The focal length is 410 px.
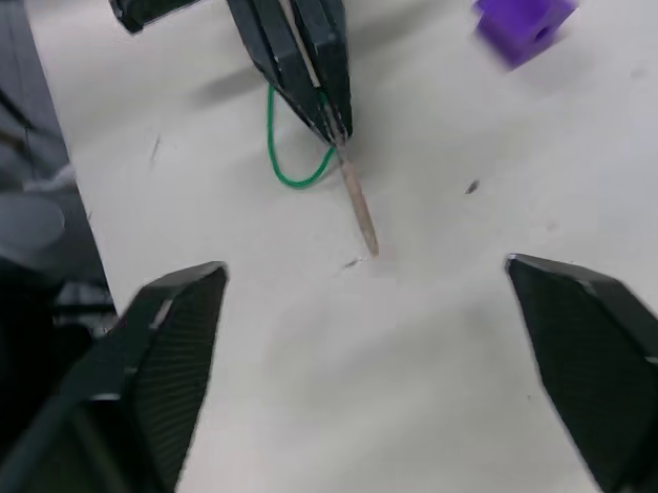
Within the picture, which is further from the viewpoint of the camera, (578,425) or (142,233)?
(142,233)

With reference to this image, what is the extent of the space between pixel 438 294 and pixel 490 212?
4.1cm

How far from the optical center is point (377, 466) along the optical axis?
13.6 centimetres

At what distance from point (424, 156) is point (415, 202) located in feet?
0.073

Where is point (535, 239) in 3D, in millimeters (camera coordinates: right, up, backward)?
(81, 3, -160)

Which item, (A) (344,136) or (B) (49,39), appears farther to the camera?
(B) (49,39)

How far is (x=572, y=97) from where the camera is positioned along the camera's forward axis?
18.0 centimetres

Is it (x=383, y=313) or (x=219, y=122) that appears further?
(x=219, y=122)

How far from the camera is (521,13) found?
0.175 metres

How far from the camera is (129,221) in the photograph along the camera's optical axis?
195 mm

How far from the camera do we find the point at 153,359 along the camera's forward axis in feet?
0.201

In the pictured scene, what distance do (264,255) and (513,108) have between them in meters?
0.129

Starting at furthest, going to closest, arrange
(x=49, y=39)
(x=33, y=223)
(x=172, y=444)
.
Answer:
(x=33, y=223), (x=49, y=39), (x=172, y=444)

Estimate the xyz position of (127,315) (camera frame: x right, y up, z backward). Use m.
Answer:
(-0.033, -0.011, -0.066)

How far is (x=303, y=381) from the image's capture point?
0.159m

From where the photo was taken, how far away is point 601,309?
6.8 cm

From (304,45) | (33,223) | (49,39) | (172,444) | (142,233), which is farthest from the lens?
(33,223)

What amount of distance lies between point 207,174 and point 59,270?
25.2 cm

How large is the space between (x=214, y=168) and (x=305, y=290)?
0.075 metres

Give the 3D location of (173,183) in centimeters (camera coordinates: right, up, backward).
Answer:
(-7.5, 3.1, -19.7)

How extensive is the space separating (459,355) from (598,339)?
0.257 feet

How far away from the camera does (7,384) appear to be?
315mm

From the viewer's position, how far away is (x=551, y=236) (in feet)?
0.525
